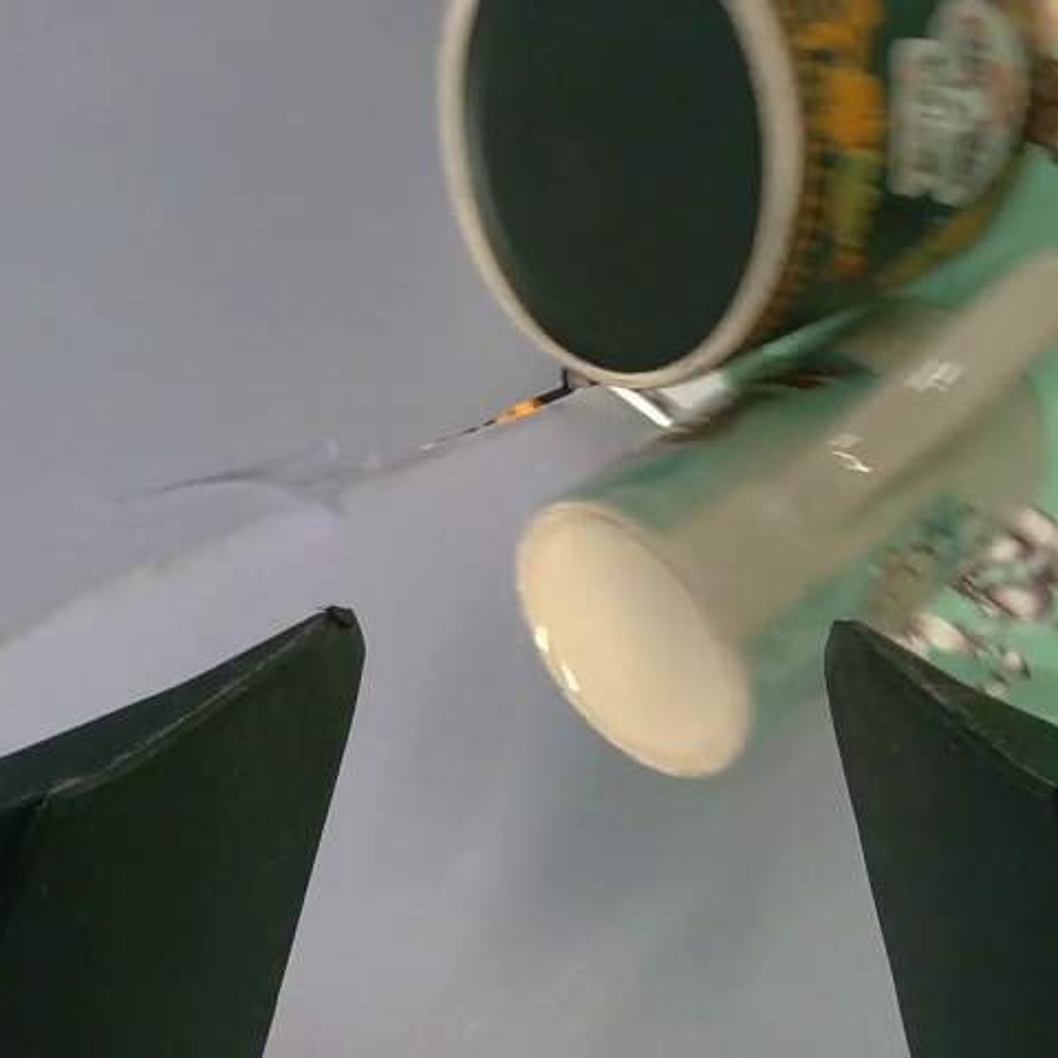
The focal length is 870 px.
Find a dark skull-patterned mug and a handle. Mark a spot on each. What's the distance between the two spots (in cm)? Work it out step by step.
Dark skull-patterned mug: pixel (688, 177), depth ~ 16.8 cm
Handle: pixel (1034, 307), depth ~ 18.6 cm
Offset across the image ~ 7.9 cm
Depth offset = 18.6 - 16.8 = 1.8 cm
Distance = sqrt(offset across the image**2 + depth offset**2) = sqrt(7.9**2 + 1.8**2) = 8.1 cm
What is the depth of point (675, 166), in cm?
17.0
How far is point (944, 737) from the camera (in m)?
0.09
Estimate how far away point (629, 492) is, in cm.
19.0
